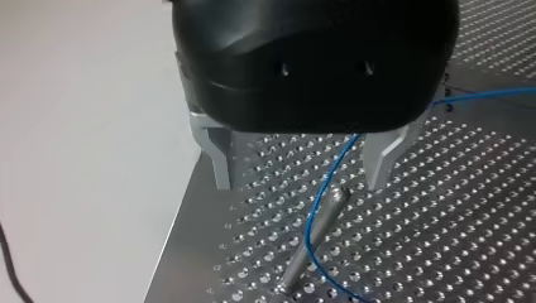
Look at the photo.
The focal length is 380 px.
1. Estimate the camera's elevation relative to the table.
329 millimeters
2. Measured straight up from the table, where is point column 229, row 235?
0 millimeters
